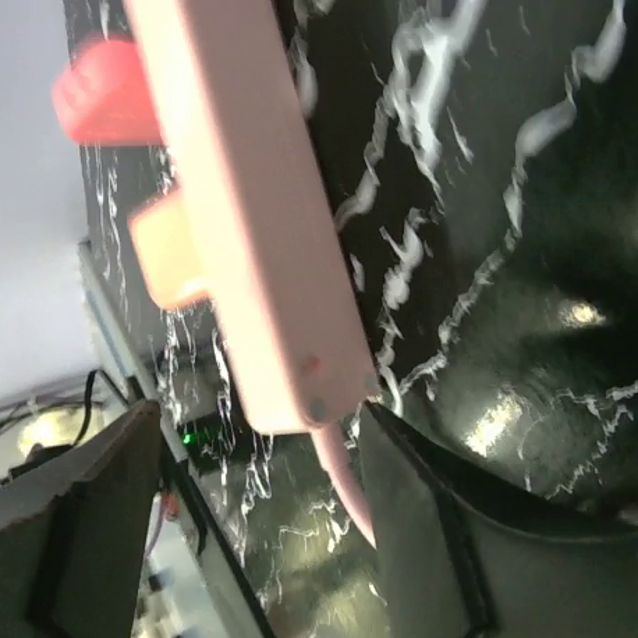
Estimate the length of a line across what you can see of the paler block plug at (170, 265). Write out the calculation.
Real size ≈ 4.3 cm
Opposite edges: (151, 200), (183, 306)
Size in the image = √((183 - 151)² + (306 - 200)²) = 111 px
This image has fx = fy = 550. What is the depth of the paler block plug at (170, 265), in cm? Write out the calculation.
Depth = focal length · real size / size in the image = 550 · 4.3 / 111 = 21.3 cm
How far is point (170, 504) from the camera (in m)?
0.601
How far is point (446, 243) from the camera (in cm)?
15.3
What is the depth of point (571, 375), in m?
0.129
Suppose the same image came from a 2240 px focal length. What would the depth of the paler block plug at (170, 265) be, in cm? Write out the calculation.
Depth = focal length · real size / size in the image = 2240 · 4.3 / 111 = 86.8 cm
